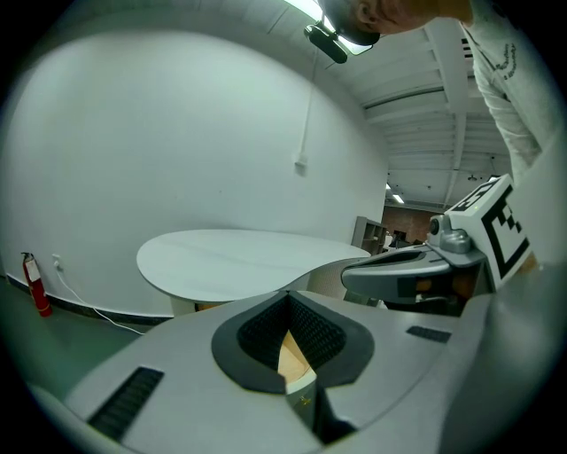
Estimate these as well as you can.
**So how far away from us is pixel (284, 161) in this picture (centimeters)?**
Estimated at 89.1 centimeters.

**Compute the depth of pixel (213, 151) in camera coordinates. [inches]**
25.5 inches from the camera.

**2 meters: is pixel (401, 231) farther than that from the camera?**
yes

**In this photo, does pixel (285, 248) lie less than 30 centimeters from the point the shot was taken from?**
no

